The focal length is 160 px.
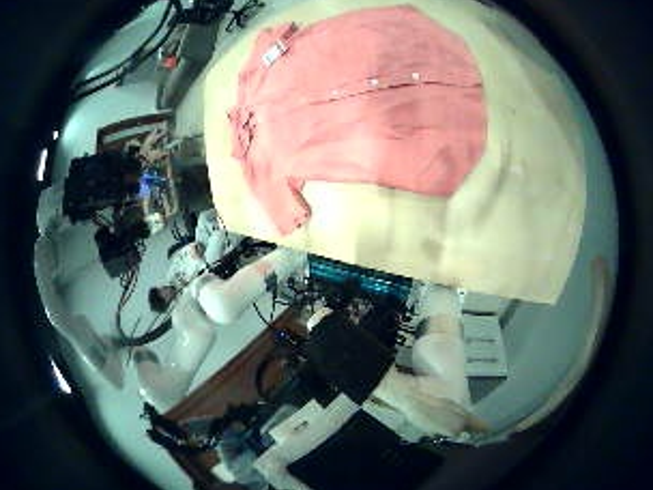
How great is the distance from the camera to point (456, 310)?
242 millimetres

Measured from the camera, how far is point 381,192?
292 millimetres

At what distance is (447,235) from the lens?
0.843ft

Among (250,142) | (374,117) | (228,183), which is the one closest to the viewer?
(374,117)

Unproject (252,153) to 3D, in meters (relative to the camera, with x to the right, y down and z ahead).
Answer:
(-0.216, -0.267, 0.404)

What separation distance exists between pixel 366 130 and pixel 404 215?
17.8cm

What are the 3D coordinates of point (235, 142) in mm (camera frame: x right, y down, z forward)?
(-286, -320, 406)

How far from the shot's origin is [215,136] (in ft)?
1.526

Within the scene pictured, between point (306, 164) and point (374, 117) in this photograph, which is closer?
point (374, 117)

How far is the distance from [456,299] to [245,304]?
0.472m

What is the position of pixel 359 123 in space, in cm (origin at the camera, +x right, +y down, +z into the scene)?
(6.5, -22.7, 25.4)

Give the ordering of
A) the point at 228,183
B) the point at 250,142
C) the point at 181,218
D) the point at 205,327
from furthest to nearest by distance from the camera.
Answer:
the point at 181,218 → the point at 228,183 → the point at 250,142 → the point at 205,327

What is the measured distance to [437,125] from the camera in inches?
7.57

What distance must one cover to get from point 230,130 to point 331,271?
0.584m

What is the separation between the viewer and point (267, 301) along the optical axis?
1.935 metres

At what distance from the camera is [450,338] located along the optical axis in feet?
0.621

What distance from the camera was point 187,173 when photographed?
161.0 centimetres

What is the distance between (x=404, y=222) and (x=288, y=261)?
34.4 centimetres

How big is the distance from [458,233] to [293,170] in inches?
14.61

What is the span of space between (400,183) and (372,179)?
4.8 cm

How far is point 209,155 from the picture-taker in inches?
20.86

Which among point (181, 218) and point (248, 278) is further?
point (181, 218)

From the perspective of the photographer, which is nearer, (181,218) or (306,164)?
(306,164)
